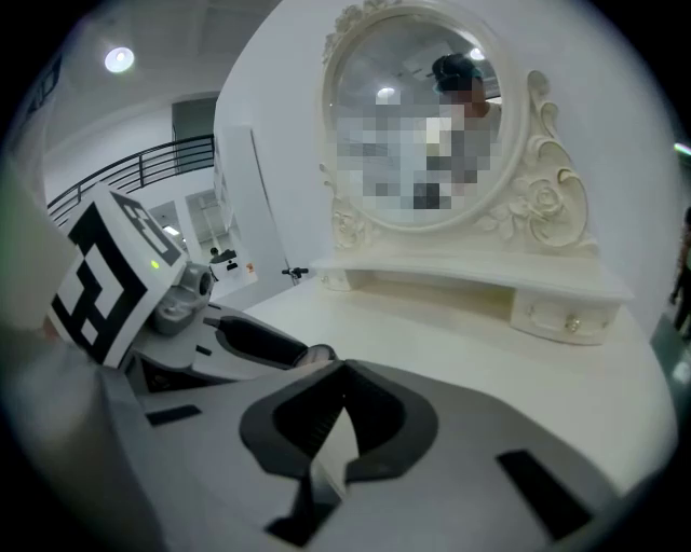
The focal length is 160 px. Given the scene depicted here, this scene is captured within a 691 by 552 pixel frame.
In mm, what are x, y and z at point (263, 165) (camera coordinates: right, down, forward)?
(-554, -757, 887)

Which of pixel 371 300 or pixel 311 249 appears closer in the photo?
pixel 371 300

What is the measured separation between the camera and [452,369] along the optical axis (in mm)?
174

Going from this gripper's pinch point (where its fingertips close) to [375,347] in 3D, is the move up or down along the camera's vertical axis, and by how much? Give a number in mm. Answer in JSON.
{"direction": "down", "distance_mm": 60}

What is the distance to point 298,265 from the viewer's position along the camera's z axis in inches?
41.37

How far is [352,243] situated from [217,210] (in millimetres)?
4019

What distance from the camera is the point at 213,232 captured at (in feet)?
9.690

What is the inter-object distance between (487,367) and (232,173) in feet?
4.685

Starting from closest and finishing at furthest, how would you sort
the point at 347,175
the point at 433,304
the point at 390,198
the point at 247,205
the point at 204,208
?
1. the point at 433,304
2. the point at 390,198
3. the point at 347,175
4. the point at 247,205
5. the point at 204,208

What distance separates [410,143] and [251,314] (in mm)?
676

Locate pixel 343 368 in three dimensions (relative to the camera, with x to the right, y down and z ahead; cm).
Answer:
(-0.2, 5.8, 9.8)

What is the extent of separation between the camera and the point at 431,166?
0.950 feet

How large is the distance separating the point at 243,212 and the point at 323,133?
820 millimetres

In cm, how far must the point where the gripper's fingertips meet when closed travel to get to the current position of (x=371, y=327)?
21.1

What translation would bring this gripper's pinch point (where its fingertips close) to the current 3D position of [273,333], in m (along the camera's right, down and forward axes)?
(-0.065, 0.001, 0.041)

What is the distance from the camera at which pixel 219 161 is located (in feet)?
2.680

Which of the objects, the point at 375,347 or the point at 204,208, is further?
the point at 204,208

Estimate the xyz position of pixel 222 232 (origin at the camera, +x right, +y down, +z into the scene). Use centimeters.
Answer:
(-281.4, -105.8, 309.5)

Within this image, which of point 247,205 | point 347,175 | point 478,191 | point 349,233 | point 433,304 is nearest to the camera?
point 478,191

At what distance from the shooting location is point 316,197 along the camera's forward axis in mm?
631

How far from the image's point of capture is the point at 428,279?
1.242ft

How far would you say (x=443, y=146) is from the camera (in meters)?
0.252

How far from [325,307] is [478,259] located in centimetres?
36.8

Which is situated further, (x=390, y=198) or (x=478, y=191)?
(x=390, y=198)

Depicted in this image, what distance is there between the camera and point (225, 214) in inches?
52.36

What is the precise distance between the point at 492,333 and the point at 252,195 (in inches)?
52.61

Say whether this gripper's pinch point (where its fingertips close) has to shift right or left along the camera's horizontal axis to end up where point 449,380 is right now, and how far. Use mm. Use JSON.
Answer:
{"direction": "right", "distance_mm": 132}
